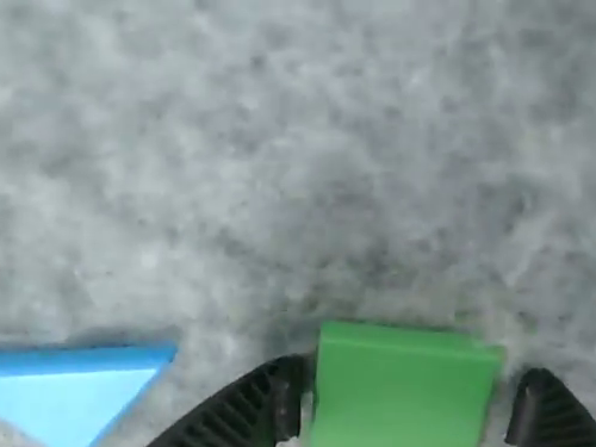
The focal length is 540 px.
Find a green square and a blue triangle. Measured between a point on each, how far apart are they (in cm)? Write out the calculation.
Green square: at (403, 393), depth ≈ 11.1 cm
Blue triangle: at (64, 396), depth ≈ 11.1 cm
Gap across the image ≈ 6.9 cm
Depth gap = 11.1 - 11.1 = 0.0 cm
Total distance = √(gap across the image² + depth gap²) = √(6.9² + 0.0²) = 6.9 cm
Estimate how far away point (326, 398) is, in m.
0.109
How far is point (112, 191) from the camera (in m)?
0.103
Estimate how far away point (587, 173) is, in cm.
9.9
